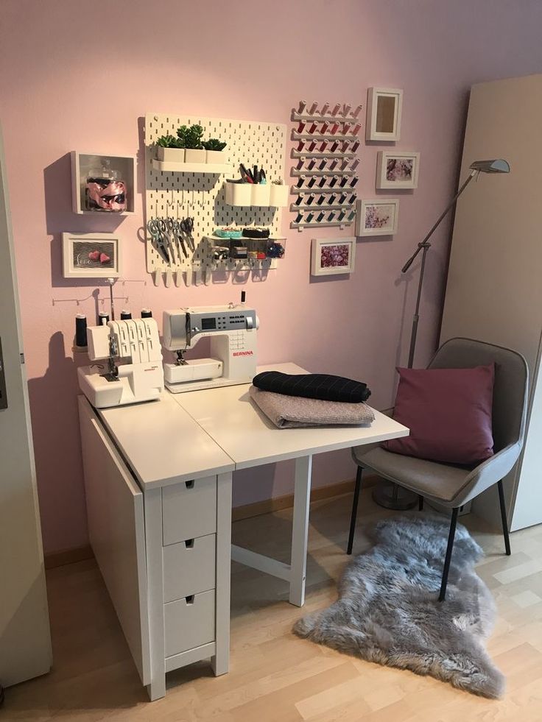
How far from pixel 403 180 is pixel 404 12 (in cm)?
69

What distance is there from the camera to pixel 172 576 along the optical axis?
69.6 inches

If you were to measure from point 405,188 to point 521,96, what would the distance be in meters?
0.59

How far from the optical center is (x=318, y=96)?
8.10ft

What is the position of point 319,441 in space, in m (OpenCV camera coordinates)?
(0.15, 0.26, 1.89)

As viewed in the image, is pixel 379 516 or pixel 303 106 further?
pixel 379 516

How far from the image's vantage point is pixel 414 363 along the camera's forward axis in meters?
3.12

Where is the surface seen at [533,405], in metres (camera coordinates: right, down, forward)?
(1.15, 0.19, 2.61)

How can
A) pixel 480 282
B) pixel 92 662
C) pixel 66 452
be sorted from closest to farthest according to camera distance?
pixel 92 662 → pixel 66 452 → pixel 480 282

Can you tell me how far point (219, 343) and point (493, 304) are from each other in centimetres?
130

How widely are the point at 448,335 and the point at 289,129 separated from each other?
4.27 ft

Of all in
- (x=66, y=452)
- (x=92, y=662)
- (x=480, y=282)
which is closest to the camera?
(x=92, y=662)

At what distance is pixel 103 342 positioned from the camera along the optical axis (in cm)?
206

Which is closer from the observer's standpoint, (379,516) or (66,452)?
(66,452)

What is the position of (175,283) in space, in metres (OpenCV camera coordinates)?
(-0.38, -0.31, 2.37)

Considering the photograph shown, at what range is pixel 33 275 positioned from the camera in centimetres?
211

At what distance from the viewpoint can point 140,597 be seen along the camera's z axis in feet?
5.69

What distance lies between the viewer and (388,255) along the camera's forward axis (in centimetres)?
286

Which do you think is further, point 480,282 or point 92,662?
point 480,282

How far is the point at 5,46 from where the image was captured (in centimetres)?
189

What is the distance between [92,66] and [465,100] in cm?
174

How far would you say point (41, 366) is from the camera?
2.22 metres

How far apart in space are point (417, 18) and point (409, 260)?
3.42ft
